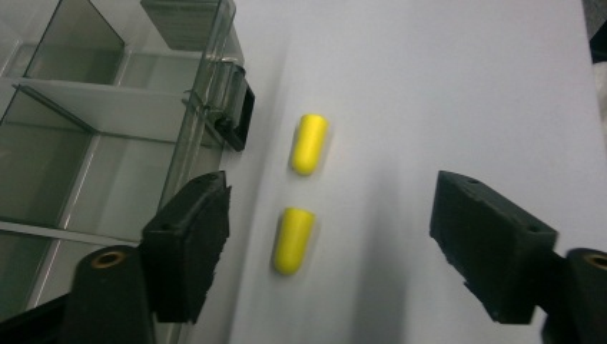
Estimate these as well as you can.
Teleop here, how wide is the yellow bead at (298, 218) so I can set the jaws? In centimeters, please. No need to be exact. Answer: Best guess: 1 cm.
In this picture, how far from the camera is the yellow bead at (298, 218)? In centimeters, please. No need to be exact. Answer: Approximately 12 cm.
